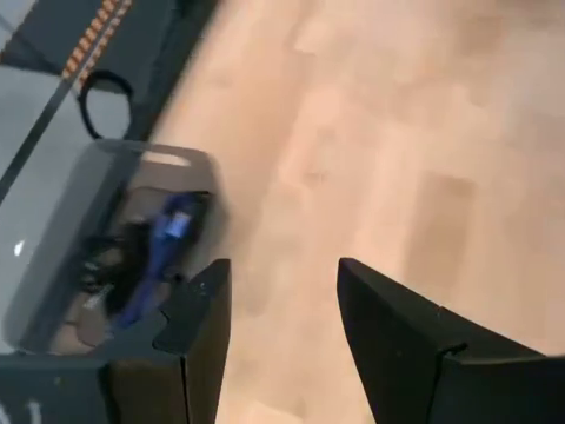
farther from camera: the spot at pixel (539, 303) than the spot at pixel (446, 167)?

no

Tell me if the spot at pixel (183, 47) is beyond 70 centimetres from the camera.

no

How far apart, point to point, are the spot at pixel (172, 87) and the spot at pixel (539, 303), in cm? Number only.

43

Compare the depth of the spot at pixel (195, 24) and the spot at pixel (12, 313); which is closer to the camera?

spot at pixel (12, 313)

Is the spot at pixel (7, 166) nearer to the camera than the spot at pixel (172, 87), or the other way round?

spot at pixel (172, 87)

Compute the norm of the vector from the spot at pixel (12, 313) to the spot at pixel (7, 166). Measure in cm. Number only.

162

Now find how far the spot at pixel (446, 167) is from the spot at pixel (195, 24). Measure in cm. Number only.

35

